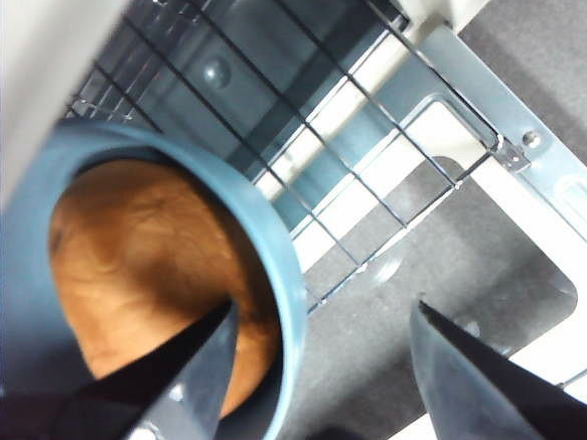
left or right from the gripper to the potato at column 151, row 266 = left
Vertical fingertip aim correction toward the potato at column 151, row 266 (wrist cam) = up
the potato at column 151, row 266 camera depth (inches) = 5.1
